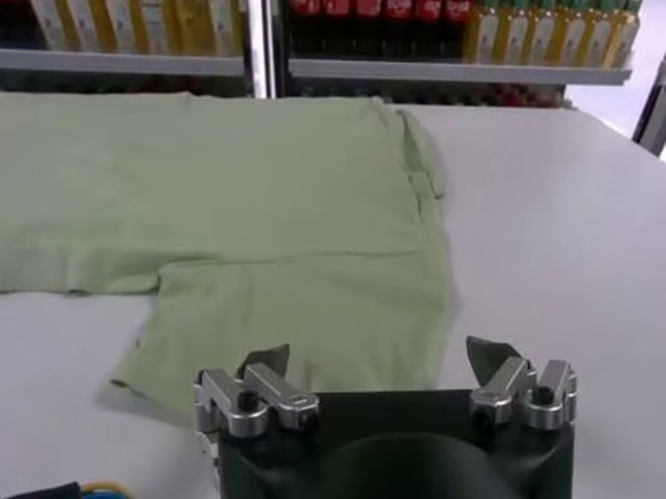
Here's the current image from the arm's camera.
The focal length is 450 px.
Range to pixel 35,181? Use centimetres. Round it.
41 cm
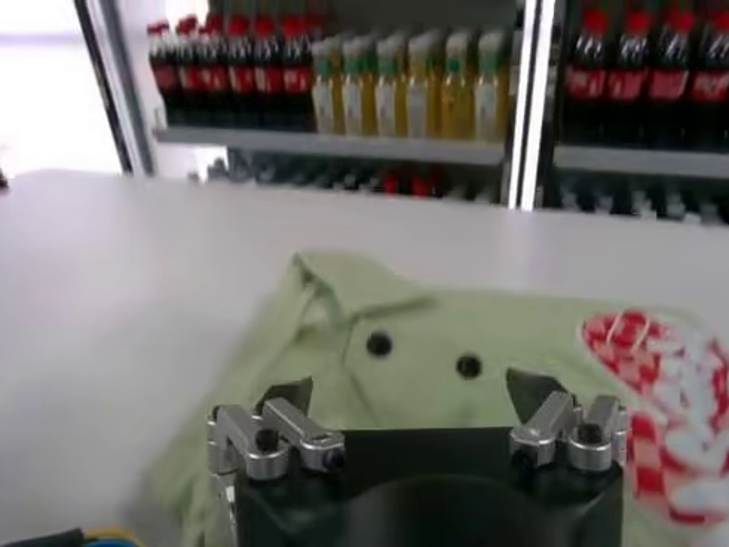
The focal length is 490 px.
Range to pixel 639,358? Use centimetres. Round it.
26 cm
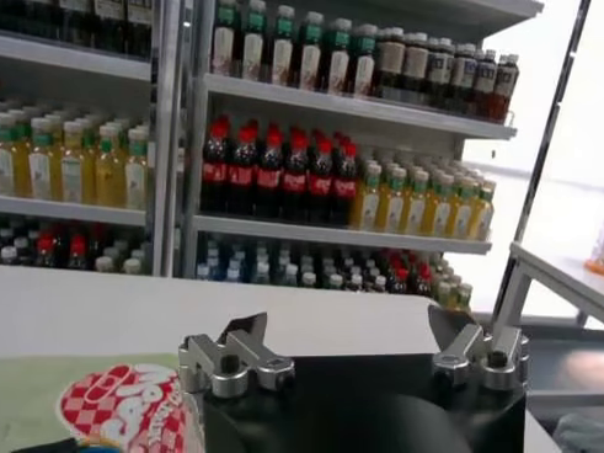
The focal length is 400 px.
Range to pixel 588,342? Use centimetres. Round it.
216 cm
